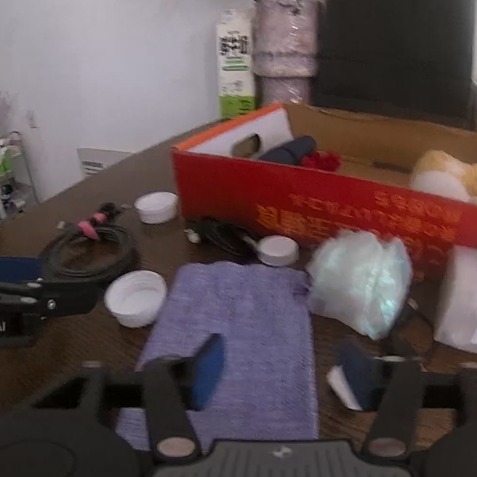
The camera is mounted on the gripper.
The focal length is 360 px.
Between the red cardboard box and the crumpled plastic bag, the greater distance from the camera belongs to the red cardboard box.
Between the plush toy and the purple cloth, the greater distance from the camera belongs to the plush toy.
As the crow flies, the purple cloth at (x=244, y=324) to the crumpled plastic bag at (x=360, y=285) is 3 inches.
